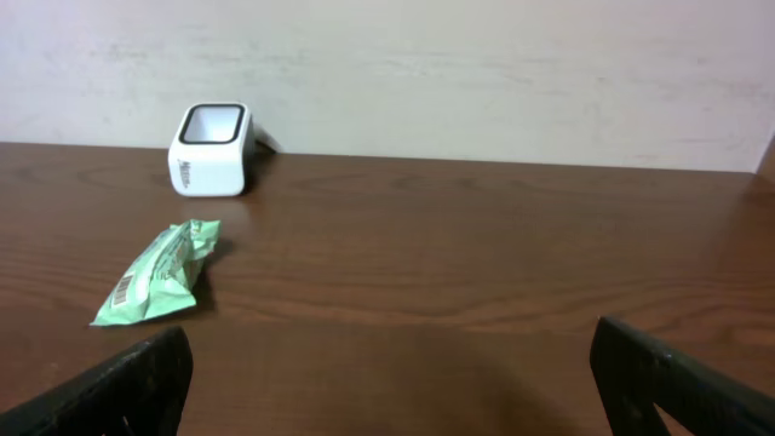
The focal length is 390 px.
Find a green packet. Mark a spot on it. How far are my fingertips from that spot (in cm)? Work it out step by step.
Where the fingertips would meet: at (383, 360), depth ≈ 9.5 cm
Green packet: at (151, 291), depth ≈ 29.8 cm
Ahead = object depth - fingertip depth = 29.8 - 9.5 = 20.3 cm
Right of the fingertips ≈ -17.7 cm
Down from the fingertips ≈ 2.2 cm
Straight-line distance = sqrt(ahead^2 + right^2 + down^2) = sqrt(20.3^2 + (-17.7)^2 + 2.2^2) = 27.0 cm
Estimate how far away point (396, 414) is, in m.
0.251
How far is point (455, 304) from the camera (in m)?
0.337
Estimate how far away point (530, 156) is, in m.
0.584
